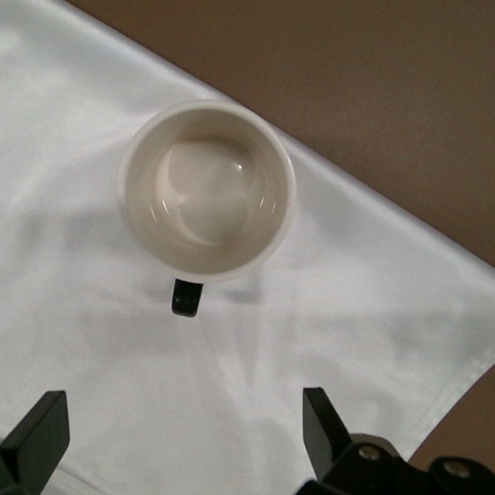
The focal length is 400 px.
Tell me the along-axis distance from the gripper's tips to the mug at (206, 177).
136 millimetres ahead.
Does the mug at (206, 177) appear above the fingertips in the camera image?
Yes.
